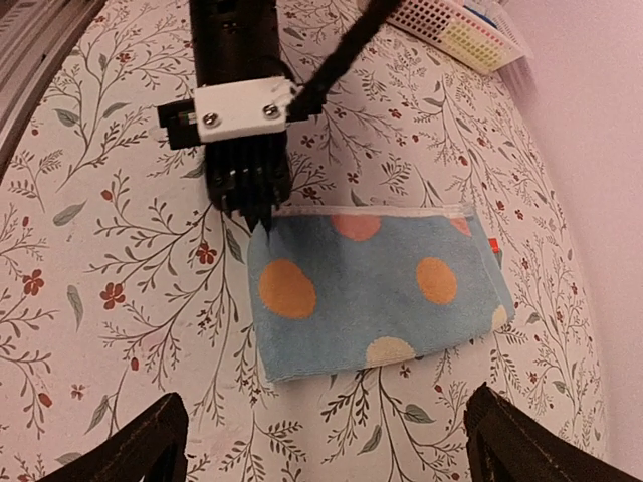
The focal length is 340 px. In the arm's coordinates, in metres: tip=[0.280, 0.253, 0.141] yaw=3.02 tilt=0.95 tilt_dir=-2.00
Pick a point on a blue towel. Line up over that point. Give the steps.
Blue towel: at (358, 288)
Where the gripper would land: (248, 400)
Offset right in the picture ≈ 0.077 m
Offset up in the picture ≈ 0.082 m
Picture right, in the arm's axes = (cos(yaw), sin(yaw)) = (cos(3.02), sin(3.02)) = (-0.993, 0.121)
Picture up, in the arm's axes = (-sin(yaw), cos(yaw)) = (-0.121, -0.993)
Move = offset right × picture right + offset up × picture up = 0.077 × (-0.993, 0.121) + 0.082 × (-0.121, -0.993) = (-0.086, -0.072) m
New position = tip + move = (0.280, 0.253) + (-0.086, -0.072) = (0.194, 0.181) m
Length of the move = √((-0.086)² + (-0.072)²) = 0.112 m
Lined up already (within 0.02 m)? 0.112 ≥ 0.02, so no
